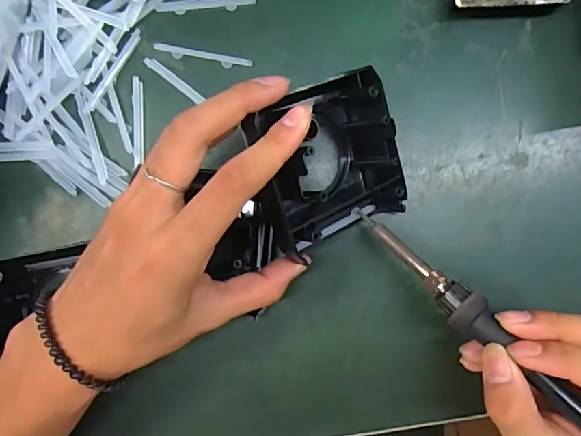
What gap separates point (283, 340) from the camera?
1.018ft

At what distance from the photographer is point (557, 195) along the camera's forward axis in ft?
1.00

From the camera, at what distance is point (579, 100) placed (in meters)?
0.30

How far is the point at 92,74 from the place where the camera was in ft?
1.01

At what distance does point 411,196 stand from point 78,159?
0.724ft

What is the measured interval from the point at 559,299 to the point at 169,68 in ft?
0.97

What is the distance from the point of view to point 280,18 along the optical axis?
31.3cm

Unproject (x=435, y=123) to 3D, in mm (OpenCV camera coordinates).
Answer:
(95, -62, 308)

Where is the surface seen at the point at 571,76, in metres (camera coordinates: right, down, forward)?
(0.181, -0.091, 0.303)

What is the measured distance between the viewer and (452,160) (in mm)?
305

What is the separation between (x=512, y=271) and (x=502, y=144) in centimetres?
8.2

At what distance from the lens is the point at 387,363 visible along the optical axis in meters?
0.31

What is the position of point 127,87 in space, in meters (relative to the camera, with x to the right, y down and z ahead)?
(-0.109, -0.088, 0.314)

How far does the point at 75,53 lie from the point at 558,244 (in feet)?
1.11

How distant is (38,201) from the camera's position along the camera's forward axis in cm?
33.0

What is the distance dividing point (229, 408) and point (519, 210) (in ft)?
0.76

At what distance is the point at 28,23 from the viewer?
0.31 m

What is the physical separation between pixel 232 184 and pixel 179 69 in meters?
0.15
